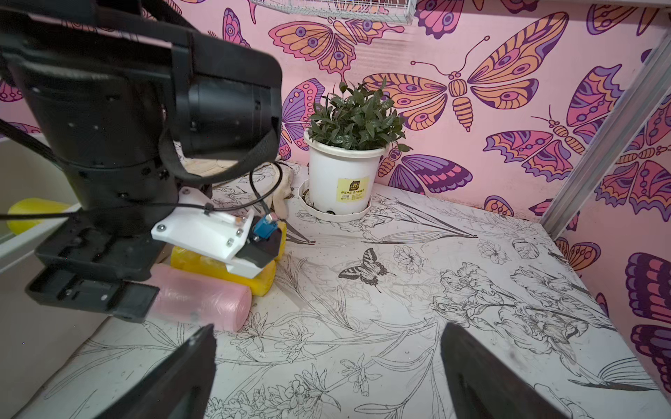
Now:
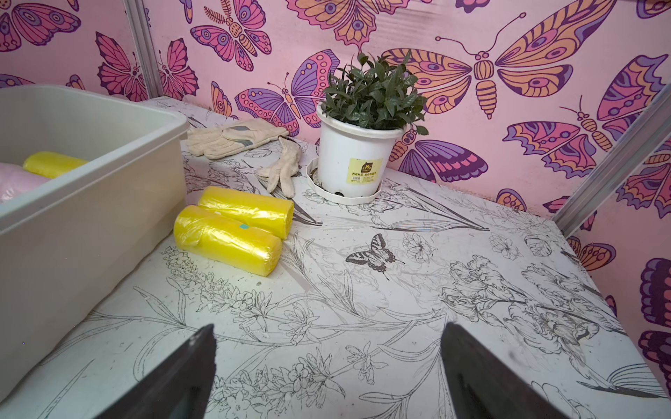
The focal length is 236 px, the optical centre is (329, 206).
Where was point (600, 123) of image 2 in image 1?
[570, 128]
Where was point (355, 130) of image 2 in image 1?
[340, 152]
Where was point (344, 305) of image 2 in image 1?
[338, 320]
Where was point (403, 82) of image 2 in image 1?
[381, 106]
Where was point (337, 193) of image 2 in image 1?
[328, 211]
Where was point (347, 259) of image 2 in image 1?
[340, 275]
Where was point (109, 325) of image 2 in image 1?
[110, 355]
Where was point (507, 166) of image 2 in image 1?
[490, 174]
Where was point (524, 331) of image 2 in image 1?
[514, 333]
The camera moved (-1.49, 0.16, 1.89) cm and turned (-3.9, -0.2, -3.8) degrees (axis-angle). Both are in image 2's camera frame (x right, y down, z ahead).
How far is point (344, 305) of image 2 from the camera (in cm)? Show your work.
Same point in image 1: (338, 320)
Lens distortion: small, but non-square pixels can throw off triangulation
Depth by eye ≈ 29.6 cm
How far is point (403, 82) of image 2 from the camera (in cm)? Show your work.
Same point in image 1: (381, 106)
Lens distortion: small, but non-square pixels can throw off triangulation
Depth by eye ≈ 35.6 cm
